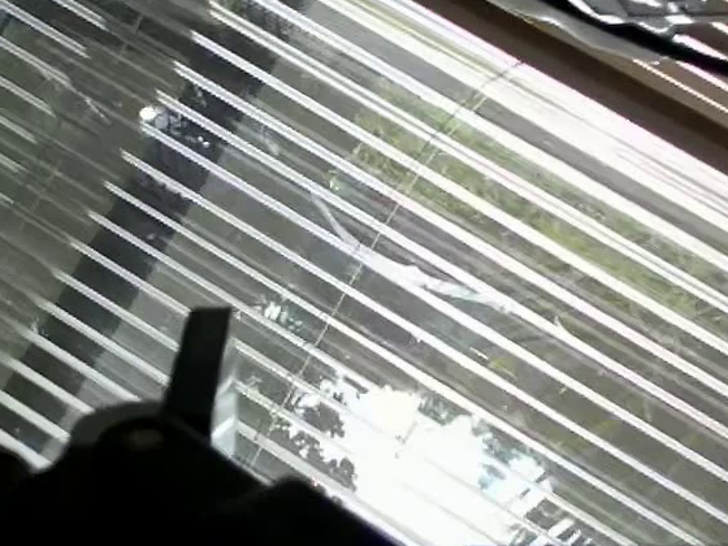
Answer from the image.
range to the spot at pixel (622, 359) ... 589 millimetres
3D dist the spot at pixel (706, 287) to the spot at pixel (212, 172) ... 315 millimetres
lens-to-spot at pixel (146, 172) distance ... 627 millimetres
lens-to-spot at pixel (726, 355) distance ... 583 millimetres
